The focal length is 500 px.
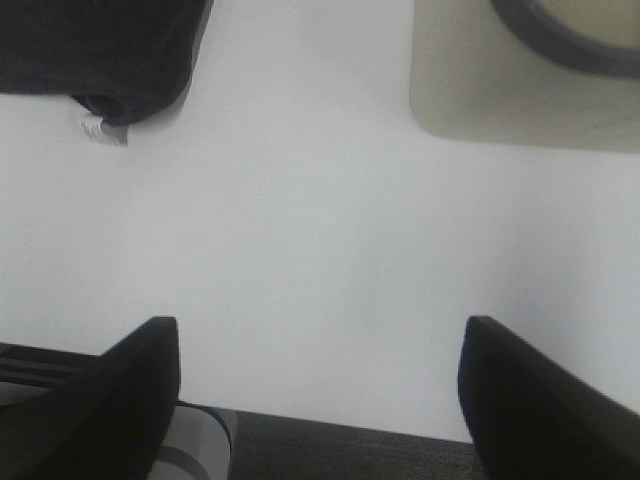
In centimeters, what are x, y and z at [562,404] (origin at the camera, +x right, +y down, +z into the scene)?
(3.8, 2.9, 8.0)

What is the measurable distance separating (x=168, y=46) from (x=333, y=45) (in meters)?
0.118

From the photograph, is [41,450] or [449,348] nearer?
[41,450]

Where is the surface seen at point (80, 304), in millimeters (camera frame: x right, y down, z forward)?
(-167, 57, 351)

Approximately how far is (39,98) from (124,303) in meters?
0.157

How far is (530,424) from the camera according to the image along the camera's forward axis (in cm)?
8.8

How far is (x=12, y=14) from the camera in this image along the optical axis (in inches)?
14.02

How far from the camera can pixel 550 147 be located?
0.362 m

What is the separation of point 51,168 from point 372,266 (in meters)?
0.237

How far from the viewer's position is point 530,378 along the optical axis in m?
0.089

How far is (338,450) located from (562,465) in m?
1.051

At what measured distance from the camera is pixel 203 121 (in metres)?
0.360

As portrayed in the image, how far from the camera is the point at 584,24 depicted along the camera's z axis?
37.3 centimetres

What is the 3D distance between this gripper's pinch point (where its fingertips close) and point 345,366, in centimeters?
24.7

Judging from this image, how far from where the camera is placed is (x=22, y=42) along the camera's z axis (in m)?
0.354

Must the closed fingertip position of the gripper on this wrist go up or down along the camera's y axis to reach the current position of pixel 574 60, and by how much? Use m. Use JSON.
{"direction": "up", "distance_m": 0.089}

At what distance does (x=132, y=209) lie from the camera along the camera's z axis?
1.166 ft

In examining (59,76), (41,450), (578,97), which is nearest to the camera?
(41,450)

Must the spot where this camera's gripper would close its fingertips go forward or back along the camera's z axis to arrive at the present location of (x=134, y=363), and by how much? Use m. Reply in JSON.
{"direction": "back", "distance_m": 0.027}

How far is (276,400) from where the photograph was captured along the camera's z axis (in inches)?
13.89

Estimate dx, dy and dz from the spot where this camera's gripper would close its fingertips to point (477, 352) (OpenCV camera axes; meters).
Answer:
(0.034, -0.003, -0.010)

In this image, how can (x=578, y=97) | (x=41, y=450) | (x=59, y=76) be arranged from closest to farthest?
(x=41, y=450), (x=578, y=97), (x=59, y=76)

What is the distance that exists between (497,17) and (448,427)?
279 mm

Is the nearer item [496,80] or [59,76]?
[496,80]

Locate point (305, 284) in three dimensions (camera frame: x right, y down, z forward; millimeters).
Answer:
(-11, 44, 358)

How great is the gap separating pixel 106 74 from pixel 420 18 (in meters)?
0.214
